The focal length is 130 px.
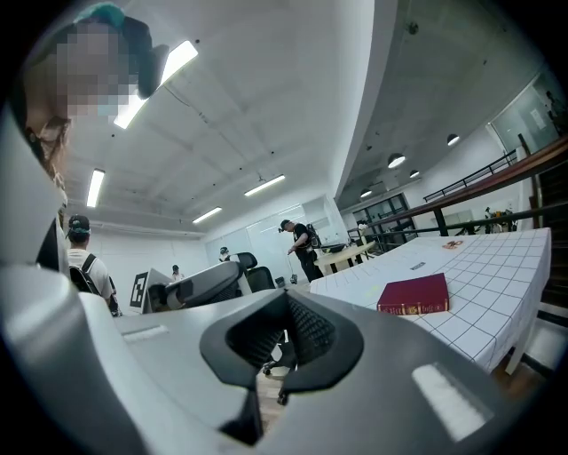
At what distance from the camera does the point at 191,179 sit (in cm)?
336.6

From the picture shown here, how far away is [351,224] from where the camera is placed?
5611 millimetres

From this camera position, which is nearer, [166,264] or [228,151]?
[228,151]

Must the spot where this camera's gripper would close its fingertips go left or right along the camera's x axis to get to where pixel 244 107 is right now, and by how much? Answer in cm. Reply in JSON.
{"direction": "left", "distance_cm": 80.6}

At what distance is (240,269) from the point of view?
0.506 feet

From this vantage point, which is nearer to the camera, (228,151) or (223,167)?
(228,151)

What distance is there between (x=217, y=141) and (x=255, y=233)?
10.115 feet

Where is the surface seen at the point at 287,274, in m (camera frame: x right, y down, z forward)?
(0.048, 1.685, 4.341)

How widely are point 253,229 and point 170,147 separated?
136.27 inches

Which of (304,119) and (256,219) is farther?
(256,219)

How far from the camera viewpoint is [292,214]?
14.570 ft

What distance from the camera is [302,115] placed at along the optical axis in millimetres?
2560

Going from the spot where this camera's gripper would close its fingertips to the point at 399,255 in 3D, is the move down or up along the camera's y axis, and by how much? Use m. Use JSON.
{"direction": "down", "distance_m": 0.165}

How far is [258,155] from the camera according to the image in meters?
3.449

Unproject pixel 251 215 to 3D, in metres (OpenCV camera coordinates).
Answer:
(-1.265, -0.306, 4.761)

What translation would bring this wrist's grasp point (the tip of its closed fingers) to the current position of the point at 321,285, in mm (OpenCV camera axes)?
(251, 376, 762)

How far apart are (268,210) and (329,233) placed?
7.262 ft

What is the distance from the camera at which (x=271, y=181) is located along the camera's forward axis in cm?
339.7

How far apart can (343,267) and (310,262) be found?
2.003 ft

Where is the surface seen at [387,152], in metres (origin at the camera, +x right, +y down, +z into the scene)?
(3.813, -2.706, 4.024)

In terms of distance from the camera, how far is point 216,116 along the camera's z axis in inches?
79.86

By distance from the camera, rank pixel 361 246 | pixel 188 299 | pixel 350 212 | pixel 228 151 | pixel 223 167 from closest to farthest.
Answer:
pixel 188 299 → pixel 361 246 → pixel 228 151 → pixel 223 167 → pixel 350 212

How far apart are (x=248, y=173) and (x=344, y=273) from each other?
13.473 feet

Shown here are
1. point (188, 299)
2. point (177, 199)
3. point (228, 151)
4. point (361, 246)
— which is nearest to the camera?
point (188, 299)

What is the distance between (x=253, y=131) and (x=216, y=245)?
4.362m

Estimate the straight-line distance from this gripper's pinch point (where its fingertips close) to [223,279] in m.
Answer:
0.075

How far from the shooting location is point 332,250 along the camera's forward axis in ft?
6.804
